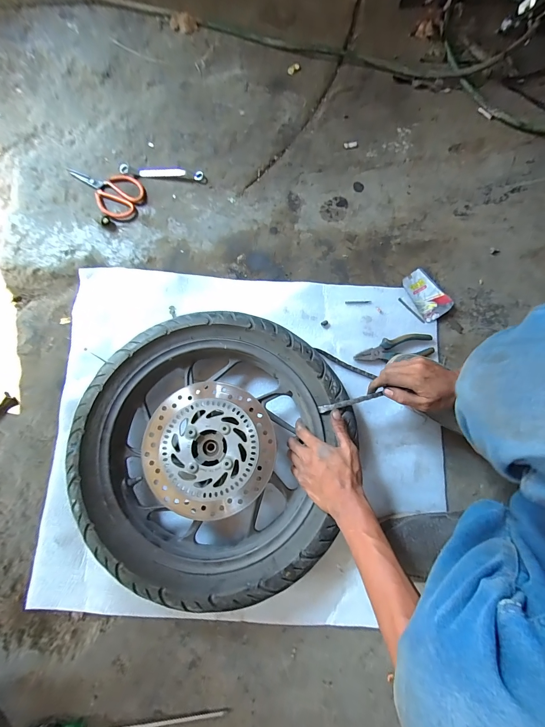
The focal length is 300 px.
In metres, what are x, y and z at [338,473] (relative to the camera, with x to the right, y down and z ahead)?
(0.099, 0.166, 0.459)

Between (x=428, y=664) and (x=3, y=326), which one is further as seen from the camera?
(x=3, y=326)

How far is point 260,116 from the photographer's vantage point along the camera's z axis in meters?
0.721

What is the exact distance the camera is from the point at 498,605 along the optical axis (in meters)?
0.208

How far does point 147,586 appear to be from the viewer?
1.494 ft

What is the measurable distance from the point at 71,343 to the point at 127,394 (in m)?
0.208

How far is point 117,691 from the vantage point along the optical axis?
0.506 meters

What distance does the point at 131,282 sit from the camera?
2.062 feet

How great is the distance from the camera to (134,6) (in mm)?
773

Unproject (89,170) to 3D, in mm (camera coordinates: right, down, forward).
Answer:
(-425, -448, 706)

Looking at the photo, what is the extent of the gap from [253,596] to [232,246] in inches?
25.47

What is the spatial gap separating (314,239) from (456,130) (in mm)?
423

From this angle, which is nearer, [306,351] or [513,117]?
[306,351]

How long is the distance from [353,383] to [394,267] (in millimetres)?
268

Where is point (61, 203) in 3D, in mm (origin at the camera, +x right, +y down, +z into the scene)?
(-477, -361, 687)

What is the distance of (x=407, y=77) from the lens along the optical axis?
28.49 inches

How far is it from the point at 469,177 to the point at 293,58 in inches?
20.16

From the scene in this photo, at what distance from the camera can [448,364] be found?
2.039ft

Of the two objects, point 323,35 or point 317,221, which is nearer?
point 317,221

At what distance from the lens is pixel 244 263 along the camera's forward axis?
0.668 m

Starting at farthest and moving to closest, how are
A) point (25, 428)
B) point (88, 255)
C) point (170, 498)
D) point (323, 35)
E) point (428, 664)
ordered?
point (323, 35) > point (88, 255) > point (25, 428) > point (170, 498) > point (428, 664)

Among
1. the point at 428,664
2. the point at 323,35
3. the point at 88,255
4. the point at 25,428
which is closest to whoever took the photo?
the point at 428,664

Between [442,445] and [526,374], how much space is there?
46.2 cm
